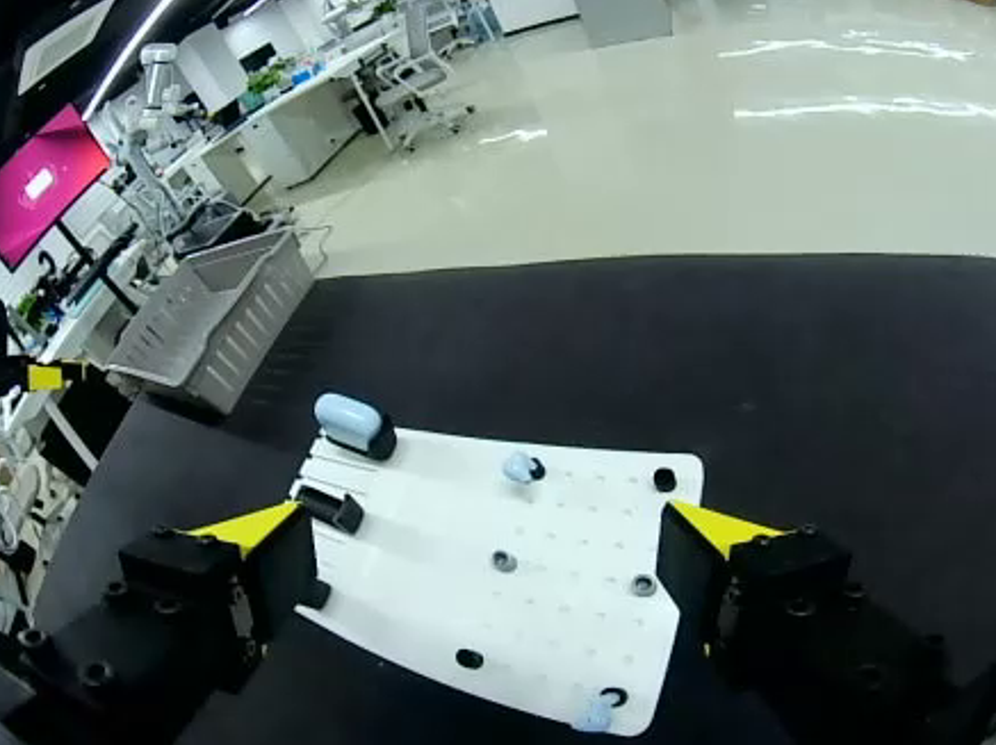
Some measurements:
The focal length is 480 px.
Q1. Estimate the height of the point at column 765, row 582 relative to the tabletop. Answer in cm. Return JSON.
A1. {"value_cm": 18.4}

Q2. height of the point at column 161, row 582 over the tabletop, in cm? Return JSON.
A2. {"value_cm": 21.8}

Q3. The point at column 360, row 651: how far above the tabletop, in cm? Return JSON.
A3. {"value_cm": 0.0}

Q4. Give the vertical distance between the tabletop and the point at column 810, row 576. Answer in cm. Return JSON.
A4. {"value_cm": 18.0}

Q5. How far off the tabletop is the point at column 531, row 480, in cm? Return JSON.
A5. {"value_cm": 1.8}

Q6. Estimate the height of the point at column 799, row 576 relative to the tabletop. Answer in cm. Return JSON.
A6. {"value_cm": 18.2}

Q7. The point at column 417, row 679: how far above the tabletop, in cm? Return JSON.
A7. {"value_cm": 0.0}

